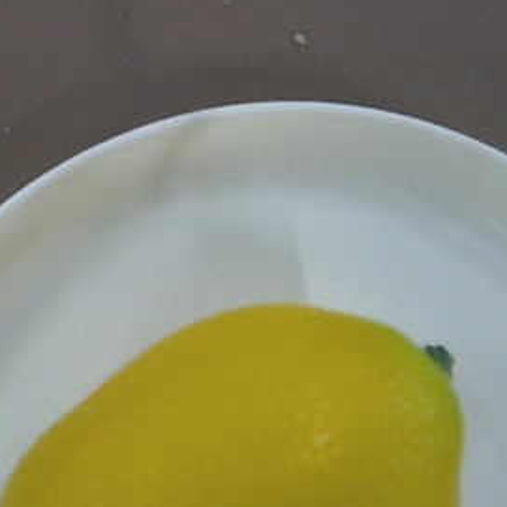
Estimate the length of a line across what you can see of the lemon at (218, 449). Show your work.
Actual size ≈ 7.9 cm
Edge pixels: (30, 449), (460, 449)
Apparent size = 460 − 30 = 430 px
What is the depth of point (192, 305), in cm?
18.7
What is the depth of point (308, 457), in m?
0.145
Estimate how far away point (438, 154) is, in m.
0.180
